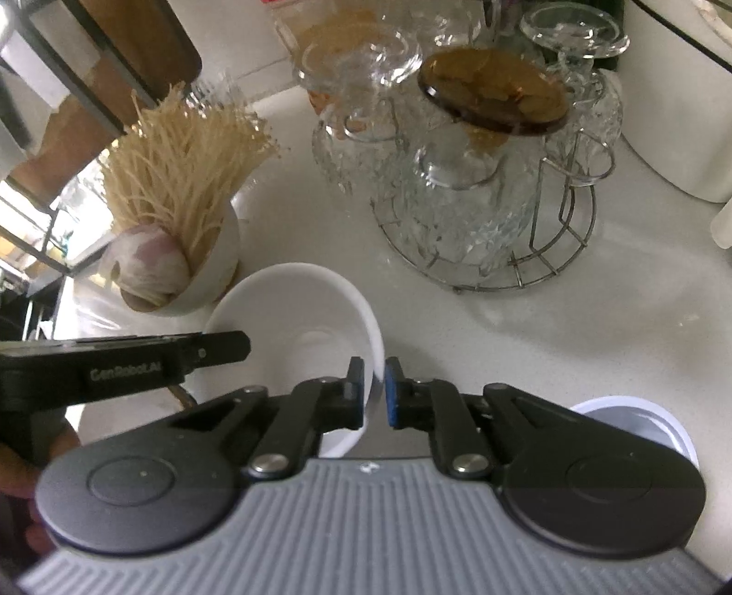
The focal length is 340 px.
- Which sits in front relative to the camera, point x=633, y=288 or the white-rimmed dish seen at x=642, y=421?
- Between point x=633, y=288 and the white-rimmed dish seen at x=642, y=421, the one closer to the camera is the white-rimmed dish seen at x=642, y=421.
- Less than 4 cm from the camera: is that where the amber lid seen at x=495, y=90 is? (Y/N)
- N.
- How far off is point x=316, y=67 from whoever took this picture?
- The depth of point x=316, y=67 is 13.0 cm.
- In terms of depth, which comes first from the camera: point x=406, y=343 or point x=455, y=429?
- Between point x=406, y=343 and point x=455, y=429, the lens is nearest to point x=455, y=429.
- Not the pixel distance, the real one: how far is the white-rimmed dish seen at x=642, y=421 from the amber lid seen at x=495, y=90?
- distance from the white-rimmed dish seen at x=642, y=421 to the amber lid seen at x=495, y=90 is roughly 16.3 cm
